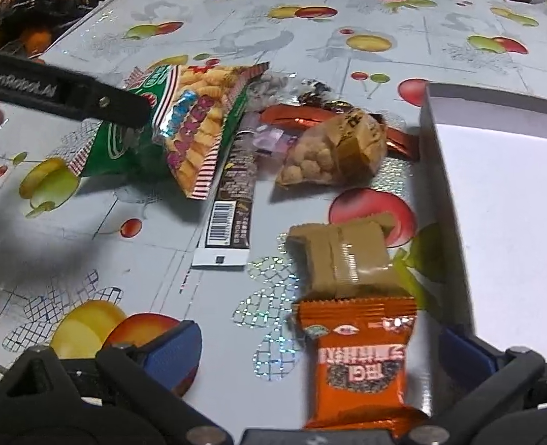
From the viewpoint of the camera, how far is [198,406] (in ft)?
0.560

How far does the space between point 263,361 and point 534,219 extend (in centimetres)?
19.9

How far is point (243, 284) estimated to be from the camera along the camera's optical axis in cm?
21.6

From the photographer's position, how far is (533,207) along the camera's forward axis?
0.722 ft

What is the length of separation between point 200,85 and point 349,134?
106mm

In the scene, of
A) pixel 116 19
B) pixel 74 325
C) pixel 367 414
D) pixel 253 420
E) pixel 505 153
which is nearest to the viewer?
pixel 367 414

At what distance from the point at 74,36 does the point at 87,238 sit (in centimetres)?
40.0

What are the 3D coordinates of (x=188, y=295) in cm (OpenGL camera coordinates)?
(-5.0, -4.2, -21.5)

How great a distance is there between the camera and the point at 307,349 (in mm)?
184

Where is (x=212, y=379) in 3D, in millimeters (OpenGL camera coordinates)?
(-33, -79, -180)

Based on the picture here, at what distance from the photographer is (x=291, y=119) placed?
0.276 meters

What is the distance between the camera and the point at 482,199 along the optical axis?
229 millimetres

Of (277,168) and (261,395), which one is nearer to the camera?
(261,395)

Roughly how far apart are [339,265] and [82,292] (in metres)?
0.167

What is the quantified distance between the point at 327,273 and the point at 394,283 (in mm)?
34

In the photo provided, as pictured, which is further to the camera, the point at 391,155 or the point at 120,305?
the point at 391,155

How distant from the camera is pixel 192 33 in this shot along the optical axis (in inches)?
19.32

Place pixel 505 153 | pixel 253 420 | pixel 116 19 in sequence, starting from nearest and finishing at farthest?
pixel 253 420 → pixel 505 153 → pixel 116 19

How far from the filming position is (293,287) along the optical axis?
21.1cm

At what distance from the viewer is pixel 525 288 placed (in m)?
0.183

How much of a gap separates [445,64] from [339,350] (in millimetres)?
347

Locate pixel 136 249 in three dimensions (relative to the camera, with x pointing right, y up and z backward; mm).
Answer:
(-92, -18, -242)

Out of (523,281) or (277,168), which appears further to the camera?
(277,168)
